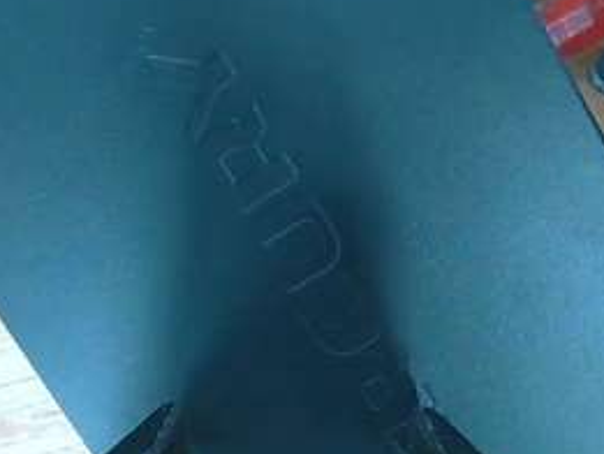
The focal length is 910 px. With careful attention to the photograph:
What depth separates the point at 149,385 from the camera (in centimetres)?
15.0

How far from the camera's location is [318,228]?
0.480ft

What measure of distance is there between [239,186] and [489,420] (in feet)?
0.186

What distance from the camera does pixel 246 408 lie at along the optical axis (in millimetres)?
150

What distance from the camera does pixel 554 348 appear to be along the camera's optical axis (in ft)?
0.484

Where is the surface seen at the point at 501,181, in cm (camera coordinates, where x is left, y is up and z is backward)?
(-3.2, 0.7, -14.4)

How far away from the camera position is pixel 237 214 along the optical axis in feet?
0.480

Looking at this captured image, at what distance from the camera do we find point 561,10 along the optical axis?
15.1 centimetres

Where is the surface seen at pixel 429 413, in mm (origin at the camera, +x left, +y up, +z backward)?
(-20, -29, -140)

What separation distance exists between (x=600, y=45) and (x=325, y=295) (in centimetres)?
6.8

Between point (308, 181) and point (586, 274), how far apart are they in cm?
4.7

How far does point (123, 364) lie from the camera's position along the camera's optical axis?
0.492 ft

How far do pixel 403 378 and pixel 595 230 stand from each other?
3.9 centimetres

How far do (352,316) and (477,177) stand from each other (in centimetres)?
3.0

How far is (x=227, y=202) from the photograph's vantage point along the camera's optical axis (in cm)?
14.6

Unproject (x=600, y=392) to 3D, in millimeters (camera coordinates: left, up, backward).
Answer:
(-50, -28, -148)

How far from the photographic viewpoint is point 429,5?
0.464ft

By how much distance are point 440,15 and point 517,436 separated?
70mm
